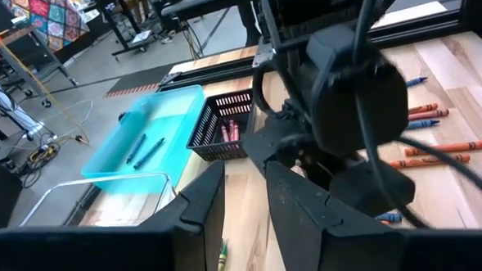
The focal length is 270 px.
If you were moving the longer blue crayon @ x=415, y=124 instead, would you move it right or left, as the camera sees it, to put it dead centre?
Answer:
left
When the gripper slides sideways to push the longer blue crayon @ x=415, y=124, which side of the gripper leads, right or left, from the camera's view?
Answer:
right
